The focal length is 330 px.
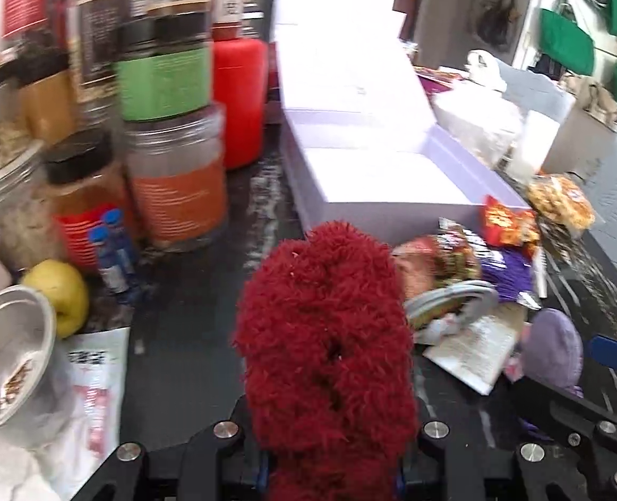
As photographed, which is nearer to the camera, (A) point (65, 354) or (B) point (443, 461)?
(B) point (443, 461)

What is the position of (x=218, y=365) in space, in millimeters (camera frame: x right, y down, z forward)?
(-58, 72, 191)

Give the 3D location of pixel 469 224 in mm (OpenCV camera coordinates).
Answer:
(147, -26, 274)

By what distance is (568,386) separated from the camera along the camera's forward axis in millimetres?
142

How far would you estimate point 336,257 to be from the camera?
0.094m

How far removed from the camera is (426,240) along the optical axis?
8.69 inches

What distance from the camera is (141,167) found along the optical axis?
0.212 meters

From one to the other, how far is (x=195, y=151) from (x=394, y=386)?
20.6cm

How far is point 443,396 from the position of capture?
18.6cm

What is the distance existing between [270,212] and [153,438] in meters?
0.227

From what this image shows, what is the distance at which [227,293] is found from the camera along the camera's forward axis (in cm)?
23.6

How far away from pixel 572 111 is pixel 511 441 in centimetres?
257.5

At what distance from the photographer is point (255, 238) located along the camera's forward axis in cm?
28.6

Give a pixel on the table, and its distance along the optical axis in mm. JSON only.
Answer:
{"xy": [191, 350], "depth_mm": 198}

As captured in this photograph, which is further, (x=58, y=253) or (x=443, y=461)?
(x=58, y=253)

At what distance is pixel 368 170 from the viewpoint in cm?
39.7

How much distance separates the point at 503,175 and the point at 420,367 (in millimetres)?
429

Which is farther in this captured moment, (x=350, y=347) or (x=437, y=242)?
(x=437, y=242)
